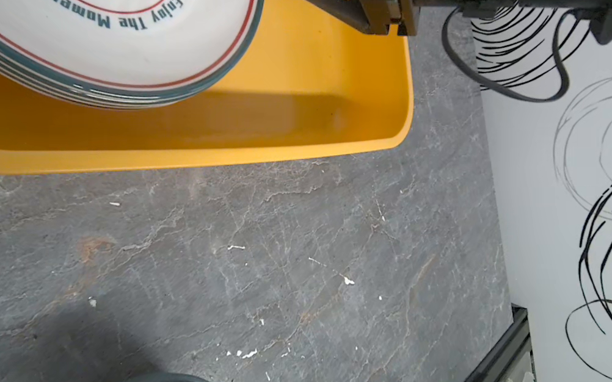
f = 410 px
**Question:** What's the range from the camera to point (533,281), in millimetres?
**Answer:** 716 mm

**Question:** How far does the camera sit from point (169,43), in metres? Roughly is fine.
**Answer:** 0.24 m

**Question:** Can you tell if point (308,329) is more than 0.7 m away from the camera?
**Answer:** no

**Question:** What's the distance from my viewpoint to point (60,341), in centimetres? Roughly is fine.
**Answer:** 21 cm

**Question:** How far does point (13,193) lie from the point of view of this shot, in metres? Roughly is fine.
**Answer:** 0.20 m

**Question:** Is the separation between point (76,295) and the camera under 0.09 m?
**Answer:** no

